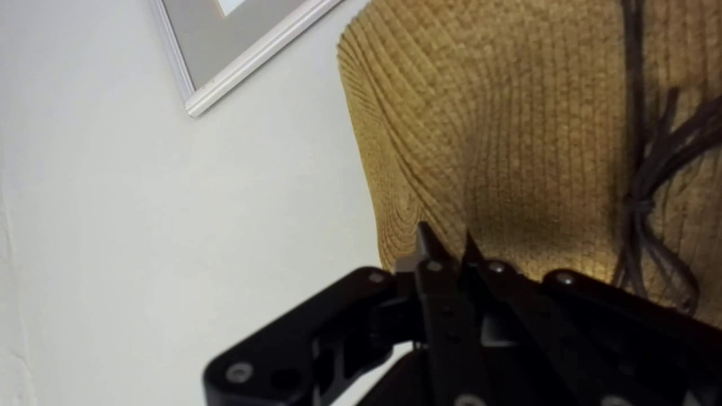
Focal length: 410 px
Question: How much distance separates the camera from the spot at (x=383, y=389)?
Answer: about 8.4 centimeters

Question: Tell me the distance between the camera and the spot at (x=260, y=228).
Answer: about 60.3 centimeters

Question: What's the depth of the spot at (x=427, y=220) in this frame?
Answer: about 15.6 centimeters

